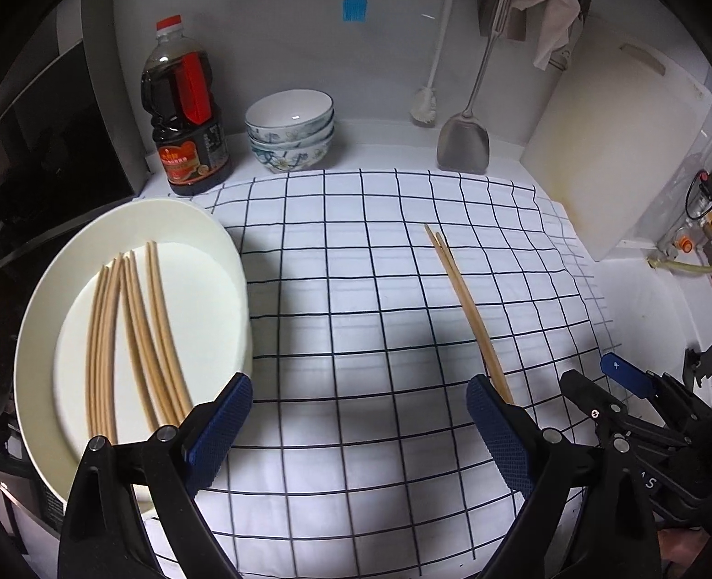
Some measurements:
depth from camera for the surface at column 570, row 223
approximately 14.6 inches
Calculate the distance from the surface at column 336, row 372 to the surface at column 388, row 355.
approximately 1.9 inches
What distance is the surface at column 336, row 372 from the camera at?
approximately 9.0 inches
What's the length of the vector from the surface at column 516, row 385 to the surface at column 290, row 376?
approximately 8.5 inches
